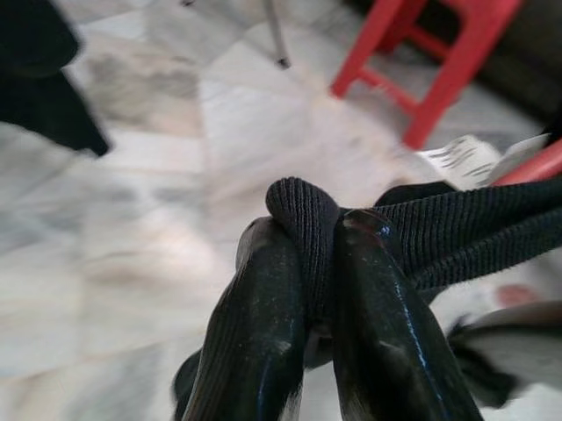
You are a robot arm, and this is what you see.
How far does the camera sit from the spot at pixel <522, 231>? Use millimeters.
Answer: 91 mm
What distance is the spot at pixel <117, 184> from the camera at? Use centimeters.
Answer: 85.5 cm
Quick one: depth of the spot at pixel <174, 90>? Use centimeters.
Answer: 100.4 cm
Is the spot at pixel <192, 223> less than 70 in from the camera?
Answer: Yes
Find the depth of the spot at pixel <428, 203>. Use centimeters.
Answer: 9.4 cm
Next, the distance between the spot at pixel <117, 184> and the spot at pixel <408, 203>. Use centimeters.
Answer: 88.0 cm
